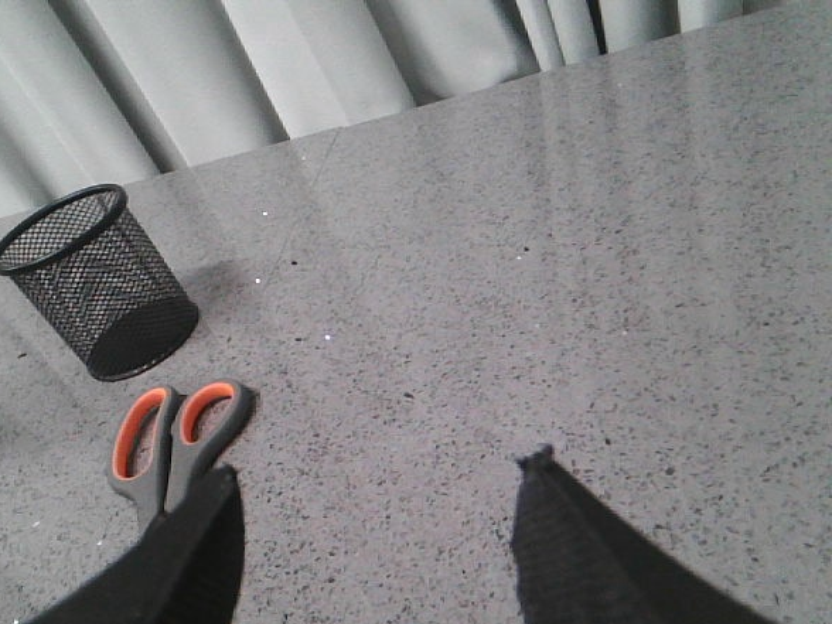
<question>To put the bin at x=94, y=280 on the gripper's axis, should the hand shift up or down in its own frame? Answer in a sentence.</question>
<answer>Go down.</answer>
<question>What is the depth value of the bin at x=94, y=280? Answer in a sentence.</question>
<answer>I'd say 419 millimeters.</answer>
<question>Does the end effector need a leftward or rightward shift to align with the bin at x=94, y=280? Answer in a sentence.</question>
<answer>That's left.</answer>
